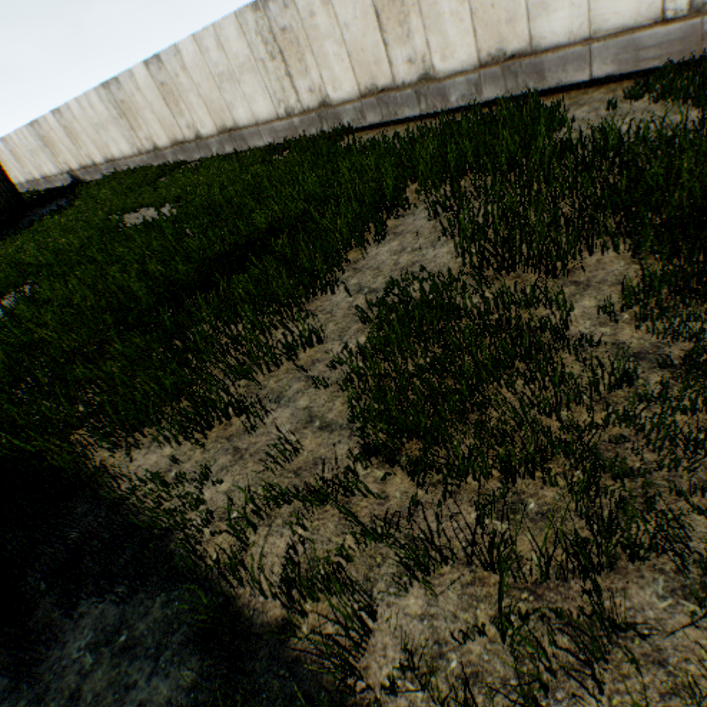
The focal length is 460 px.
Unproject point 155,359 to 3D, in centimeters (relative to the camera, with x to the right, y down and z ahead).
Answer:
(-239, 8, 579)

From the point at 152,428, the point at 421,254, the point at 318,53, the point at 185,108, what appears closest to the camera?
the point at 152,428

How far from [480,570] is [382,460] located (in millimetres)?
1113

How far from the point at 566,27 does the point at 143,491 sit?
10761 millimetres

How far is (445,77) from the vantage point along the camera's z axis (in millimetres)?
10946

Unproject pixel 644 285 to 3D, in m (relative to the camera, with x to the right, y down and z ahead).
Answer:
(2.43, -0.56, 3.64)

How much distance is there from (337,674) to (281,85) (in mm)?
15622

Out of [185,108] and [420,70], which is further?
[185,108]

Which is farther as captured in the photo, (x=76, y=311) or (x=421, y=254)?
(x=76, y=311)

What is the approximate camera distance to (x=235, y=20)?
1388 cm

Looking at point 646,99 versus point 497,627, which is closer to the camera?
point 497,627

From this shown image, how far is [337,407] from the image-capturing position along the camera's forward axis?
13.8ft

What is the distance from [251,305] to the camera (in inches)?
239

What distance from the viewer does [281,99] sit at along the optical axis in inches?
579

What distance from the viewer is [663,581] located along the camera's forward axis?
7.19 feet

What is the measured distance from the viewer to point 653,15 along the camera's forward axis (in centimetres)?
784

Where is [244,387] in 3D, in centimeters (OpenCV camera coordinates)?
(-116, 37, 504)

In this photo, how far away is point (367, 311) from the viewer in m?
5.37

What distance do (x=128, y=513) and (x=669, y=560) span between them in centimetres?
406

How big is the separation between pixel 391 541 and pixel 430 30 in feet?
37.9

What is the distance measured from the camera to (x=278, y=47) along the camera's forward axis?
13520mm

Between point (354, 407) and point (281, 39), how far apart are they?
528 inches

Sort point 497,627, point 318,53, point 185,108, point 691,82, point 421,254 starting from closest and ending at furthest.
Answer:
point 497,627, point 421,254, point 691,82, point 318,53, point 185,108
